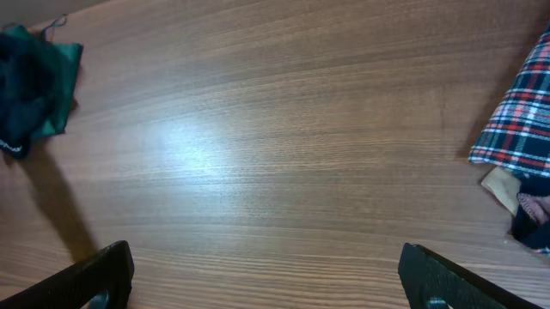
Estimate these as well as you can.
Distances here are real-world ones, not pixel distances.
[INFO] measured distance pixel (333,24) to pixel (522,87): 24.9 centimeters
[INFO] pixel (134,35) z-depth: 54.7 centimeters
[INFO] measured depth of pixel (189,14): 51.0 centimeters
[INFO] closer: pixel (522,87) or pixel (333,24): pixel (522,87)
[INFO] Euclidean distance pixel (406,229) to pixel (161,284): 38.7 centimeters
